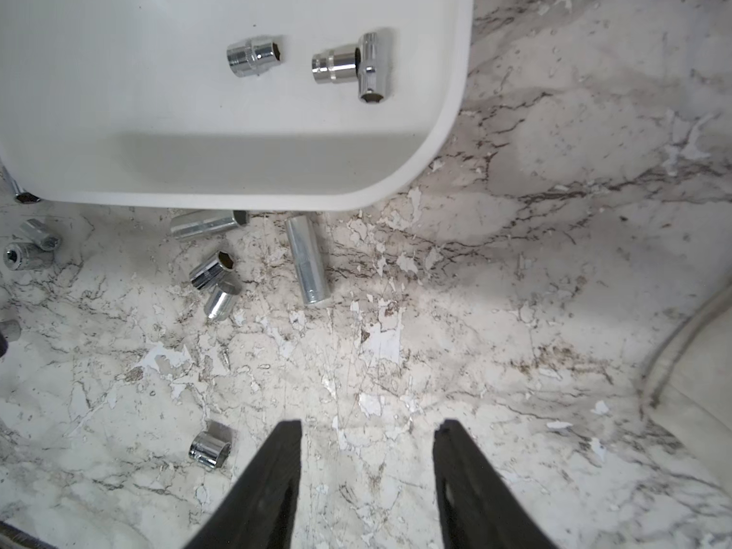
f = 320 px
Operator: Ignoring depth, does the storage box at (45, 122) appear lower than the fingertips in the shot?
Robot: No.
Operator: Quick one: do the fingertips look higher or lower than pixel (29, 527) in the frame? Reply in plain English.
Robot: In the frame, the fingertips appear higher than pixel (29, 527).
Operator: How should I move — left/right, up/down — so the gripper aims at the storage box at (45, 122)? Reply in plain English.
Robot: Go 185mm left and 70mm up.
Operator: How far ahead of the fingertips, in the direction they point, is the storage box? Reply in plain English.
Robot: 138mm or so.
